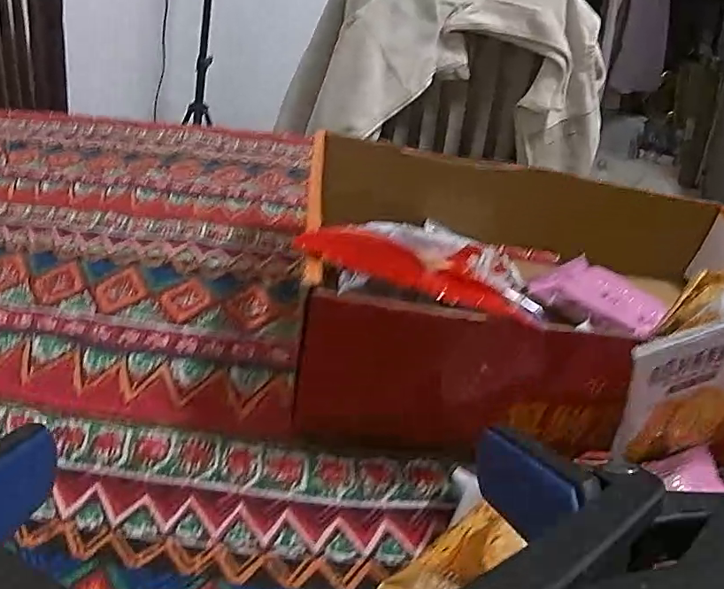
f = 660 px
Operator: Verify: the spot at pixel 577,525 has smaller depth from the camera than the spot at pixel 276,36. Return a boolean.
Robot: True
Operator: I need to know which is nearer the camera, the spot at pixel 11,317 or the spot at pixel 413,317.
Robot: Going with the spot at pixel 413,317.
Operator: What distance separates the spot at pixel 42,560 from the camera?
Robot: It's 18.7 centimeters away.
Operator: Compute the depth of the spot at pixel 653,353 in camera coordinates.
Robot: 22.8 centimeters from the camera.
